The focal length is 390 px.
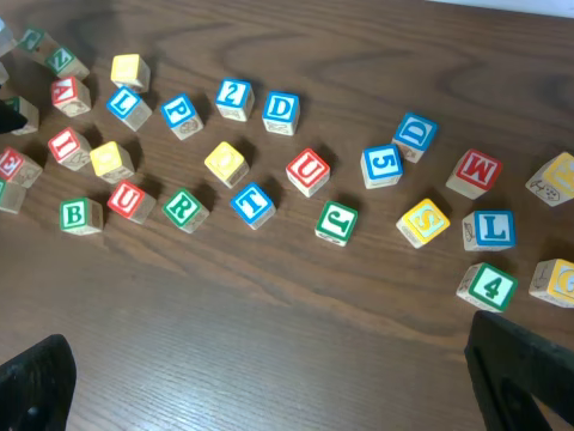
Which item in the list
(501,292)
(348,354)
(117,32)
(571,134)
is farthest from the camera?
(117,32)

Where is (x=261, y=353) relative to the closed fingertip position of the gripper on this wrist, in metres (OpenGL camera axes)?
(-0.017, -0.093, -0.264)

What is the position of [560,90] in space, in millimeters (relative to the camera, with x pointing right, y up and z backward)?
(261, 120, -388)

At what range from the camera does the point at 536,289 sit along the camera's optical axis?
339mm

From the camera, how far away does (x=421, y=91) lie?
401 mm

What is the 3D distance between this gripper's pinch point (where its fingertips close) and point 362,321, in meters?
0.280

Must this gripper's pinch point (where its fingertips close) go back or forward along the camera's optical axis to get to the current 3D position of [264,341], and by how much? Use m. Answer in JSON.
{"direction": "forward", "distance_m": 0.266}

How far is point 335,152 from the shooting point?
39.5 cm

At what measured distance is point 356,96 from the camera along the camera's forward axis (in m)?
0.406

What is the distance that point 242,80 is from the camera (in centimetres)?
42.3

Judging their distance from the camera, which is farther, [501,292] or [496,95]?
[496,95]

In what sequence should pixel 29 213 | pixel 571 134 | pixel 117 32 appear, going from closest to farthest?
pixel 571 134, pixel 29 213, pixel 117 32

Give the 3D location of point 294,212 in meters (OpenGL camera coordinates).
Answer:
(0.007, 0.003, -0.385)

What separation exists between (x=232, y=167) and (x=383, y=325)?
0.200 meters

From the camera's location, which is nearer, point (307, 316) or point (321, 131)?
point (307, 316)

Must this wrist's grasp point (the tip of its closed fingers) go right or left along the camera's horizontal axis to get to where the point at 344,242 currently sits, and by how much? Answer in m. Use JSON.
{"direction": "right", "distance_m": 0.058}

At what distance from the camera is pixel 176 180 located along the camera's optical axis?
404 millimetres

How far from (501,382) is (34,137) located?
50.6 centimetres

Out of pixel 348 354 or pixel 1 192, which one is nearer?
pixel 348 354

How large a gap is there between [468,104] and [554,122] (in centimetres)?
7.7

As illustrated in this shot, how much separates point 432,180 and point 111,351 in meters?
0.354

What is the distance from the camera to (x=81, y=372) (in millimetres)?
369

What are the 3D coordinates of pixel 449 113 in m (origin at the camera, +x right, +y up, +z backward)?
(0.159, 0.101, -0.393)

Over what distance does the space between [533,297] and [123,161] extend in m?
0.404

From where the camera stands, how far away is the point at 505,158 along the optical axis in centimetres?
37.8

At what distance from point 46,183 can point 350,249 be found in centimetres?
34.3

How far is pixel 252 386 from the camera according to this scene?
1.159 ft
